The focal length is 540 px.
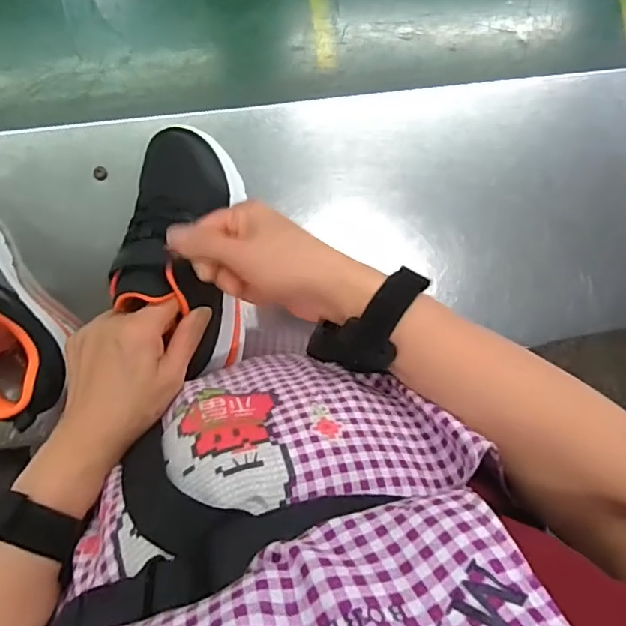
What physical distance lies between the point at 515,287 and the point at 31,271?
0.457 m

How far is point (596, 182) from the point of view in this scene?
1.792ft

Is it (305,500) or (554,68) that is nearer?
(305,500)

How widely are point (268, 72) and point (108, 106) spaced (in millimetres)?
158

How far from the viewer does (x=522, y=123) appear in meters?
0.522

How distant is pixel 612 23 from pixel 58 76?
0.591 meters

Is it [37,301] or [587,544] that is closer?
[587,544]

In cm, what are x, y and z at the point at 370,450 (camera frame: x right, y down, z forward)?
(3.0, 7.1, 30.6)

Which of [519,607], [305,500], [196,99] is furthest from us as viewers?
[196,99]

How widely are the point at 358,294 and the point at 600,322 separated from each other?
0.358 meters

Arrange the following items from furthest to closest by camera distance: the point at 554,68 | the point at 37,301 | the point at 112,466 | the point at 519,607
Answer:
the point at 554,68, the point at 37,301, the point at 112,466, the point at 519,607

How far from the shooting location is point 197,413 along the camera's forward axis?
1.094 feet

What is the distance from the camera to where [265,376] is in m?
0.368

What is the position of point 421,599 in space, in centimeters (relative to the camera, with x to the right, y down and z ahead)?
(3.7, 9.5, 20.3)

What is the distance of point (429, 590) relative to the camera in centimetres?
20.5

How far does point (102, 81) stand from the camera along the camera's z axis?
0.477 metres

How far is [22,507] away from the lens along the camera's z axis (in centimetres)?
31.1

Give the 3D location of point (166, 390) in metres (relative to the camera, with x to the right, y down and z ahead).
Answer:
(-0.097, 0.048, 0.363)

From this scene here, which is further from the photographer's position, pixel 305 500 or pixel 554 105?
pixel 554 105

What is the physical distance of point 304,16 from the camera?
498 mm

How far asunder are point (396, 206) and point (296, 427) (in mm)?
282

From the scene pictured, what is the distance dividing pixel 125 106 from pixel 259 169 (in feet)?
0.477

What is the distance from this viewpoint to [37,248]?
0.459 m
